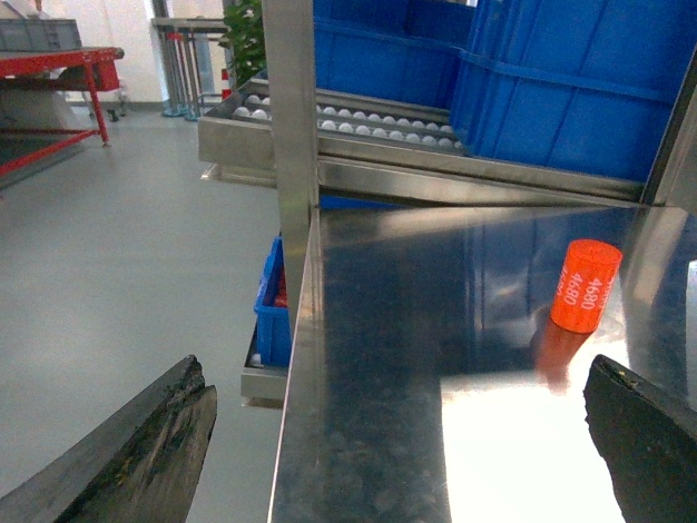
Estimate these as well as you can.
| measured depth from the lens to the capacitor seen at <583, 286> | 42.2 cm. |
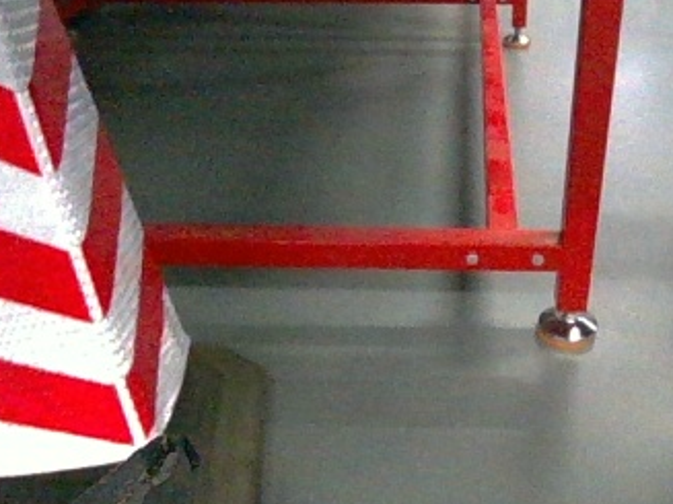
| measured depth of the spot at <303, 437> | 94.3 cm. |
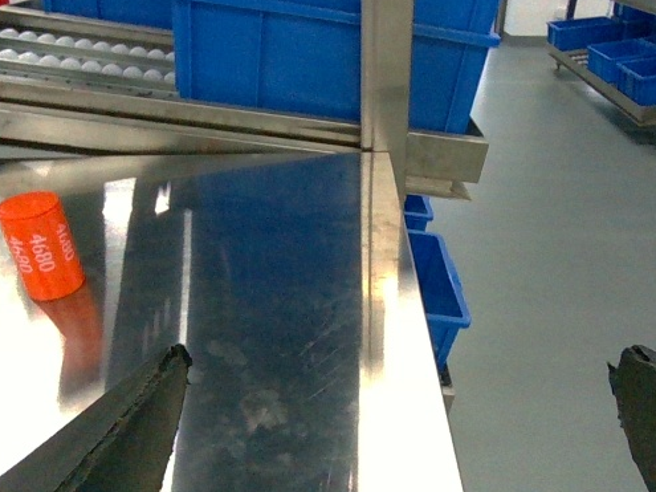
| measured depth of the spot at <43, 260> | 44.8 cm. |
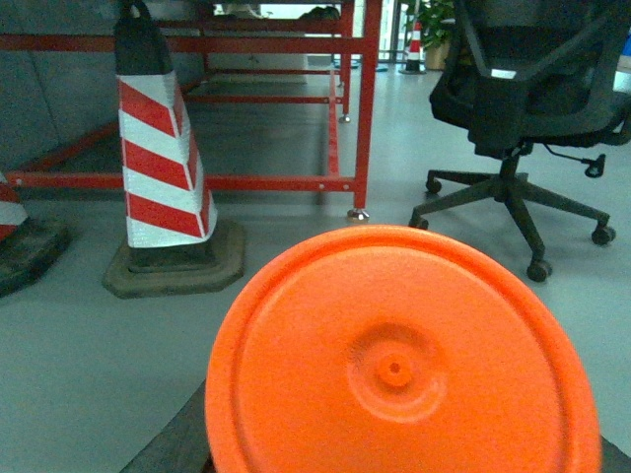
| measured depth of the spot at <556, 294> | 105.0 cm. |
